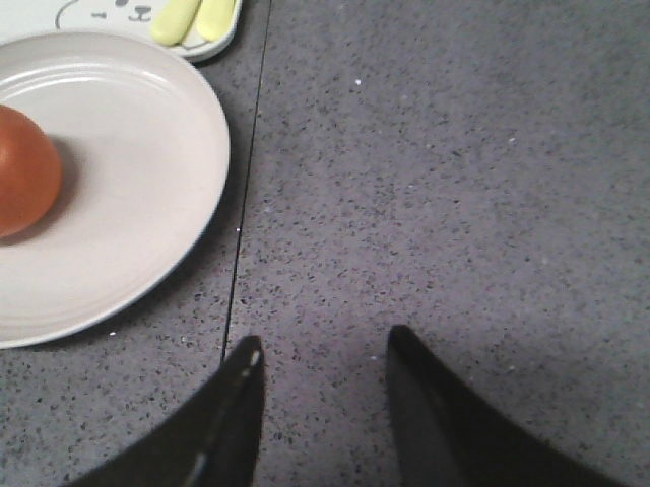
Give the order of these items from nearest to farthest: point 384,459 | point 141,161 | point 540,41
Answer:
point 384,459, point 141,161, point 540,41

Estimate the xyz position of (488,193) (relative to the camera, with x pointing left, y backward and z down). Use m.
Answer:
(-0.096, -0.289, -0.022)

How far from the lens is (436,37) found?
0.349m

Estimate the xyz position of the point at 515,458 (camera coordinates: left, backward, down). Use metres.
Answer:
(-0.025, -0.066, 0.029)

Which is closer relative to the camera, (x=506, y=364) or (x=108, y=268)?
(x=506, y=364)

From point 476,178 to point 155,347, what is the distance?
19.9 centimetres

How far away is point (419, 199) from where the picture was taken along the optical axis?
0.287 meters

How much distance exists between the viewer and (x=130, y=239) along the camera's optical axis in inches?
10.69

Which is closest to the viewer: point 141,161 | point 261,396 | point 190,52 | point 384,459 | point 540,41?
point 261,396

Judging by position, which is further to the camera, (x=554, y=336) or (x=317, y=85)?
(x=317, y=85)

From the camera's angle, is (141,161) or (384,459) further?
(141,161)

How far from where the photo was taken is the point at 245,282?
0.263m

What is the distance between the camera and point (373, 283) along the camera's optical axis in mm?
263

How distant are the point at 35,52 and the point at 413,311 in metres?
0.279

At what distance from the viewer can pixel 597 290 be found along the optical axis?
26.2 cm

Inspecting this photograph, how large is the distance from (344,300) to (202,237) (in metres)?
0.086

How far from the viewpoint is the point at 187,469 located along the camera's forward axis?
0.067 m

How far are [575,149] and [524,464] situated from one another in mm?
283

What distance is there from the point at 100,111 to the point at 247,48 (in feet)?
0.344

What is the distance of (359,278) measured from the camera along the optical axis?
0.264 meters

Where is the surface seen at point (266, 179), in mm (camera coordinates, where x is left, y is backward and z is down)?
(32, -293, -31)

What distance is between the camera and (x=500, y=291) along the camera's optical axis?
261mm
